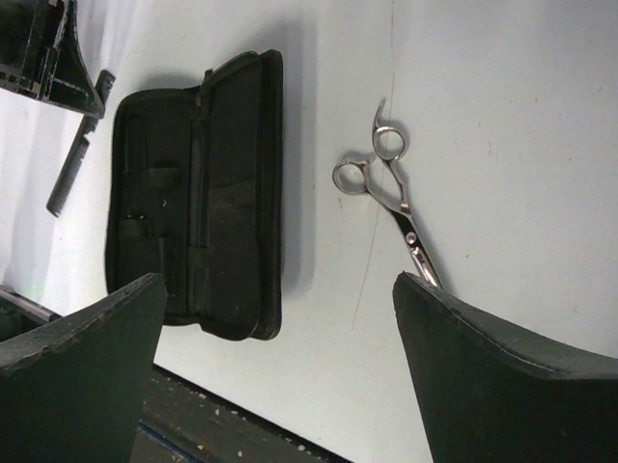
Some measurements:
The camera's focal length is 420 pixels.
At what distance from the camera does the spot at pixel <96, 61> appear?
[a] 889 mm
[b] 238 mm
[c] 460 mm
[c] 460 mm
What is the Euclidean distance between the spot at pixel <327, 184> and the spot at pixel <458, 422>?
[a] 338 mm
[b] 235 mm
[b] 235 mm
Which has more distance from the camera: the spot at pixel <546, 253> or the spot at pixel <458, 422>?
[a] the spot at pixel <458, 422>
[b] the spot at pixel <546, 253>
[b] the spot at pixel <546, 253>
